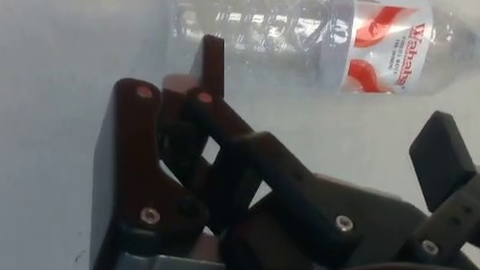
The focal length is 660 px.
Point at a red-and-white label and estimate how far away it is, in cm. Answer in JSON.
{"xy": [391, 29], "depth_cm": 38.8}
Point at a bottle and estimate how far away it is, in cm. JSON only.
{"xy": [329, 35], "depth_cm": 38.8}
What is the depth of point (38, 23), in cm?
42.7
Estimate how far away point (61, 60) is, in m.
0.443
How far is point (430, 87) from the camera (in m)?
0.417
